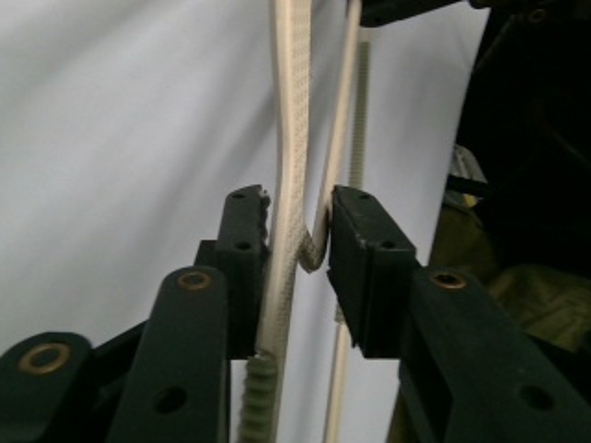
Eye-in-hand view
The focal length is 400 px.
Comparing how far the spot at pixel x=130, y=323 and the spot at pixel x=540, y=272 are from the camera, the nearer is the spot at pixel x=130, y=323.
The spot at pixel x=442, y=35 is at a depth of 356 mm.
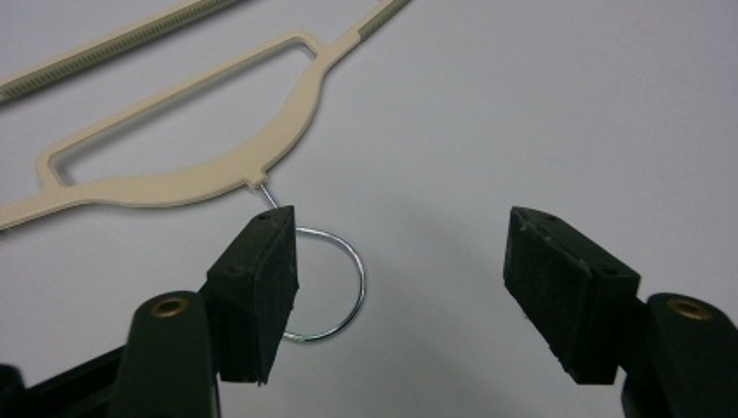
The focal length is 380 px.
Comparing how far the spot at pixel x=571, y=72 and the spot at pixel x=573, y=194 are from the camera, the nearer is the spot at pixel x=573, y=194.
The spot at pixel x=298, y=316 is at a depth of 155 mm.
